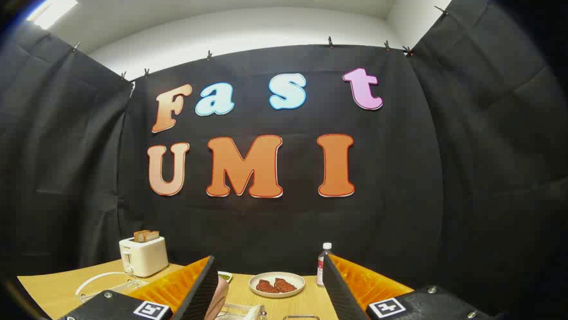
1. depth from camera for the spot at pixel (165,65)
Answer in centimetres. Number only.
120
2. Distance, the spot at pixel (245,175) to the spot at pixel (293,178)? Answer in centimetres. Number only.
21
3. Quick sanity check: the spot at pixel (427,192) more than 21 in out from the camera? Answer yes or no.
Yes.
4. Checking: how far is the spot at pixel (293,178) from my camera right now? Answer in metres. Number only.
0.87
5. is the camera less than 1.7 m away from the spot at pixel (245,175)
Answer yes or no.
Yes.
